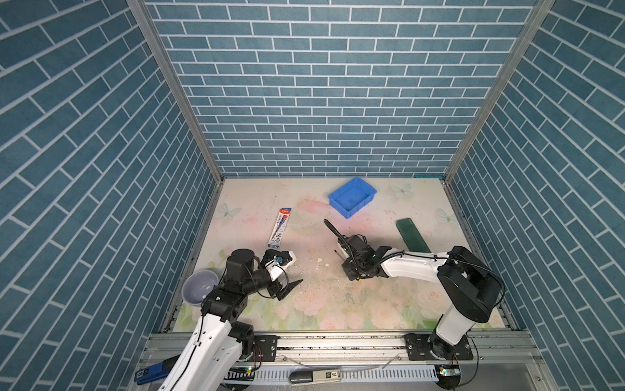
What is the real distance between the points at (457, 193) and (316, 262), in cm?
79.2
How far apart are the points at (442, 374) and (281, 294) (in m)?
0.576
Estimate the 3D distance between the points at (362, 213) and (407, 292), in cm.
37.6
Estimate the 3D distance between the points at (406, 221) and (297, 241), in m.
0.481
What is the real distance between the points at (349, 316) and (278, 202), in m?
0.577
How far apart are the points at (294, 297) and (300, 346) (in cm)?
15.4
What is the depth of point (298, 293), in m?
0.870
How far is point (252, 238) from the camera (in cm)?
101.7
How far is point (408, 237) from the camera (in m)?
0.996
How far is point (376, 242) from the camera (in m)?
1.010
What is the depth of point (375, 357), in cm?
74.7
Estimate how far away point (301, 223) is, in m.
1.062
